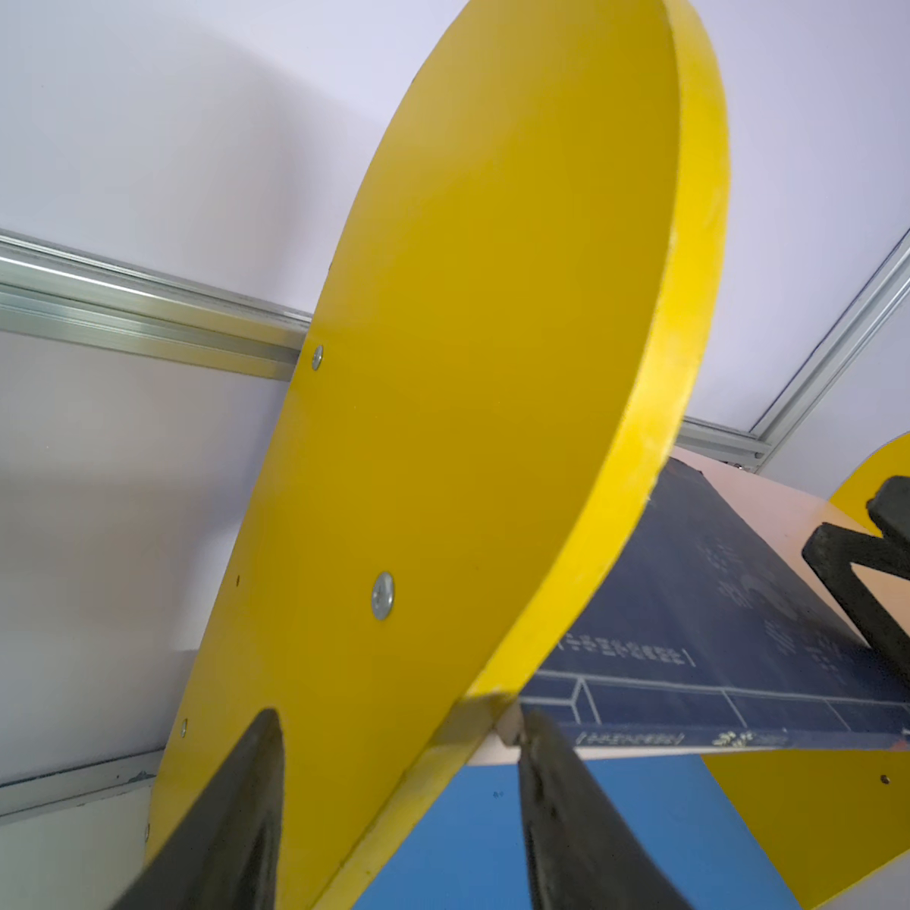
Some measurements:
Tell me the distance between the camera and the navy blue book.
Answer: About 5.5 in.
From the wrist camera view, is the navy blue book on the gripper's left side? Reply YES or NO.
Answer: NO.
